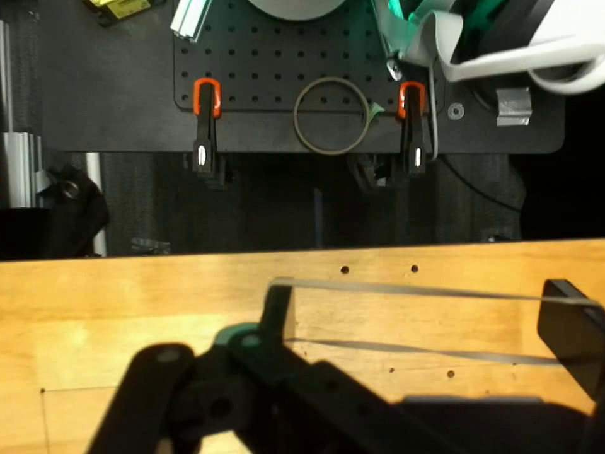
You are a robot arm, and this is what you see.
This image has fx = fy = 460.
Question: Can the camera see the black side bench right now?
Answer: yes

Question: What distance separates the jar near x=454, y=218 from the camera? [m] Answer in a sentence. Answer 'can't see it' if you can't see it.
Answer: can't see it

Question: Depth reading at pixel x=438, y=221? [m] Tell me briefly.
Answer: Depth: 1.521 metres.

Question: I'd like to know the distance between pixel x=416, y=46 and pixel x=414, y=202. [m] Tell me briefly.
Answer: ~1.086 metres

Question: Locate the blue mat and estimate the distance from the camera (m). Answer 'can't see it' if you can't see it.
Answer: can't see it

